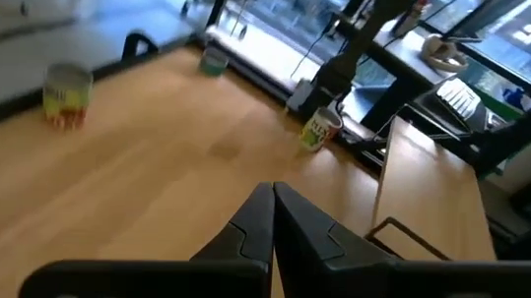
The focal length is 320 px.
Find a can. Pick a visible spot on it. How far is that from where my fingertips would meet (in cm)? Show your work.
Where the fingertips would meet: at (268, 197), depth ≈ 11.0 cm
Can: at (69, 78), depth ≈ 45.9 cm
Ahead = object depth − fingertip depth = 45.9 − 11.0 = 34.9 cm
Right of the fingertips ≈ -25.6 cm
Down from the fingertips ≈ -11.1 cm
Straight-line distance = √(ahead² + right² + down²) = √(34.9² + (-25.6)² + (-11.1)²) = 44.7 cm
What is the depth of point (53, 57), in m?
1.858
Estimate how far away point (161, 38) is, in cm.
255.2
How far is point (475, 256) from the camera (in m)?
0.447
